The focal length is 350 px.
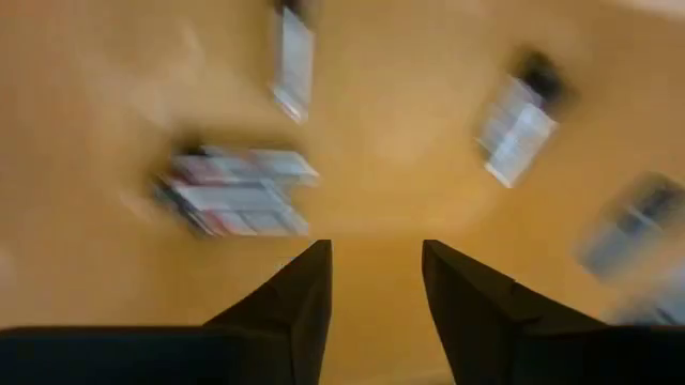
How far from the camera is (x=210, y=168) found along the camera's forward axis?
0.429 ft

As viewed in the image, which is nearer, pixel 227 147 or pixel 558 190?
pixel 227 147

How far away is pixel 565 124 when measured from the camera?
0.479ft

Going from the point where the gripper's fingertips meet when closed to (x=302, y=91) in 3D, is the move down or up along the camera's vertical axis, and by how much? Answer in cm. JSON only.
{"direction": "up", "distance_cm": 5.6}

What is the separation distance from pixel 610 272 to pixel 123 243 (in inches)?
7.64

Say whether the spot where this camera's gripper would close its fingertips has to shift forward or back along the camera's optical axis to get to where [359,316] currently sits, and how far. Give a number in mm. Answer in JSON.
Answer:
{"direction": "forward", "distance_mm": 45}

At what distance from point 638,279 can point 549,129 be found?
66mm

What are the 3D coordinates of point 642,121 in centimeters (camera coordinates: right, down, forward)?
(10.7, -2.7, 12.3)

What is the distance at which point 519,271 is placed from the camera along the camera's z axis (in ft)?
0.550

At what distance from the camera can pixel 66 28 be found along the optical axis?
9.7cm

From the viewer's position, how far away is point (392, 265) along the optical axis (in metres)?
0.176

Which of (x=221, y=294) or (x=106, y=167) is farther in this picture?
(x=221, y=294)

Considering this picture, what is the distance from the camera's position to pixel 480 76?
0.132m

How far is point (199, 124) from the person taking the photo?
0.403 ft

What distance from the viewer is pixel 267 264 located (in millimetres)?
159

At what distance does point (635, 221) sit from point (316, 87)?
0.128 m

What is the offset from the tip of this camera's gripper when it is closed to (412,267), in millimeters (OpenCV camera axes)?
(25, 18, 70)

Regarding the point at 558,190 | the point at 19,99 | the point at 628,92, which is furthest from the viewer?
the point at 558,190

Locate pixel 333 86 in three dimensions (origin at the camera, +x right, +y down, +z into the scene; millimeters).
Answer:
(-4, -39, 123)

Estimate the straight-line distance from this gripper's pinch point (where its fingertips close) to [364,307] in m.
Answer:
0.058

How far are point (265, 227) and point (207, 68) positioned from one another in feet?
0.219

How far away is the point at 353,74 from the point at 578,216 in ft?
0.365

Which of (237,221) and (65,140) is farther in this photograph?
(237,221)

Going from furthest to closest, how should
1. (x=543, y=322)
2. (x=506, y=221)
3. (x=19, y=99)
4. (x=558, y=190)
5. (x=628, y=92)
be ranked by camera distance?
(x=506, y=221), (x=558, y=190), (x=628, y=92), (x=19, y=99), (x=543, y=322)

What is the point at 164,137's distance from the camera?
0.122 metres

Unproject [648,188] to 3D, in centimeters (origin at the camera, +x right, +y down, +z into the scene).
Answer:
(10.9, -0.3, 12.4)

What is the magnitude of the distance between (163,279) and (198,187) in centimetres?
4.3
